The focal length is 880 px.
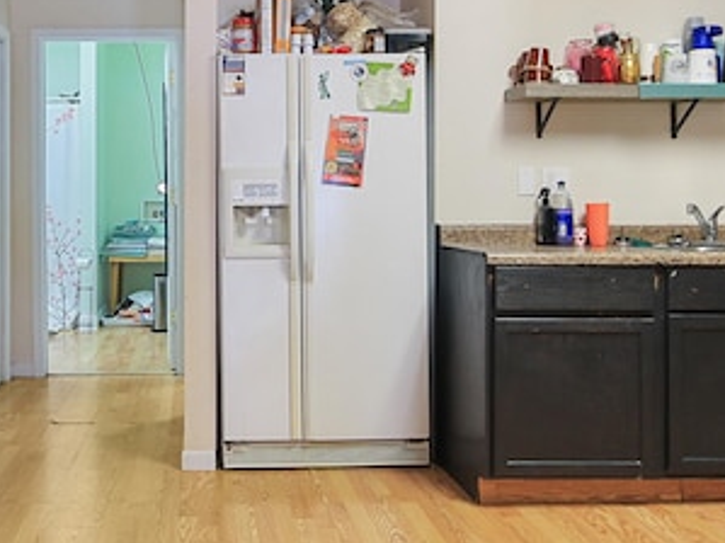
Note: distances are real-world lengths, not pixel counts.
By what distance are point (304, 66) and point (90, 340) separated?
11.9ft

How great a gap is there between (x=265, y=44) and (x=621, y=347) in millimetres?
1719

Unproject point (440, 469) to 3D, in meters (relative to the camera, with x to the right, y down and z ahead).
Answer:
(0.29, 0.78, 3.68)

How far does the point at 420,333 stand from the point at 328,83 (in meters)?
1.05

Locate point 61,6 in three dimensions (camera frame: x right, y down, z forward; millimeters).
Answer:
(-1797, -1593, 4961)

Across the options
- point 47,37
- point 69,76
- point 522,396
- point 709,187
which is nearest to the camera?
point 522,396

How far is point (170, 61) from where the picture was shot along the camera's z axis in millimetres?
5418

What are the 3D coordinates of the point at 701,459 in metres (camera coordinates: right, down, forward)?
(1.15, 0.64, 3.36)

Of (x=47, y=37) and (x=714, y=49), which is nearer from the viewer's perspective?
(x=714, y=49)

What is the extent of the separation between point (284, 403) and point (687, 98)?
1959 millimetres

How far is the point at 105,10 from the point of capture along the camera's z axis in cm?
501

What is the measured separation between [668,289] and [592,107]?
91cm

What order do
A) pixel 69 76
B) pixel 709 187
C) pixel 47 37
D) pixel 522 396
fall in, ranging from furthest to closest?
pixel 69 76 → pixel 47 37 → pixel 709 187 → pixel 522 396

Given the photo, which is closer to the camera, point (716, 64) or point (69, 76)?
point (716, 64)

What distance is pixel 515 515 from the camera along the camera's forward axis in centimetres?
319

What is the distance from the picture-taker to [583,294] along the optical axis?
3225 mm

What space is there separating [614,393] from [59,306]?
4.60 m

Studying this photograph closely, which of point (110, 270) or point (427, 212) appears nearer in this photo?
point (427, 212)

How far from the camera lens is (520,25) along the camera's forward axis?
370cm

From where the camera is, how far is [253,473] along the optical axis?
3497 millimetres

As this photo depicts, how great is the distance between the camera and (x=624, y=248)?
11.8 feet

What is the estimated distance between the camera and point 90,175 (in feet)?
22.1

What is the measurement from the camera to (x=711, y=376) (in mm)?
3343
